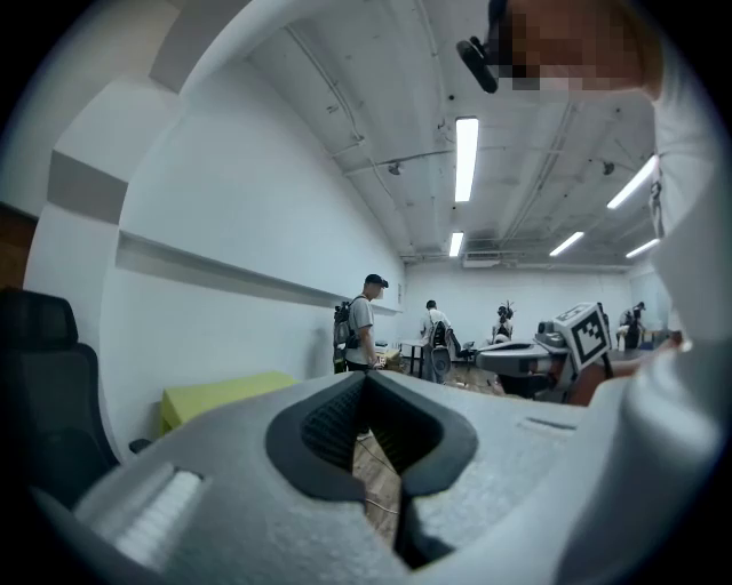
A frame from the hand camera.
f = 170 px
(1) Is the point at x=224, y=272 nearer the camera than the point at x=485, y=257 is?
A) Yes
B) No
Solution: A
(2) How do the point at x=247, y=230 and the point at x=327, y=197 compare, which is closer to the camera?
A) the point at x=247, y=230
B) the point at x=327, y=197
Solution: A
(3) How far does the point at x=470, y=309 lie from the point of view of this shot?
A) 8 ft
B) 4 ft
C) 2 ft
D) 15 ft
Solution: D
(4) Depth of the point at x=332, y=328 from the viewer?
A) 7 ft
B) 45 ft
C) 24 ft
D) 13 ft
Solution: A
(5) What is the depth value of the point at x=507, y=251?
A) 7 ft
B) 13 ft
Solution: B
(6) How much is the distance from the point at x=327, y=197 to the point at x=470, y=309?
A) 16 ft
B) 35 ft
Solution: A
(7) I need the actual distance from the point at x=247, y=230 to the point at x=332, y=328, not the on-screen one.
A) 9 ft
B) 5 ft
Solution: B
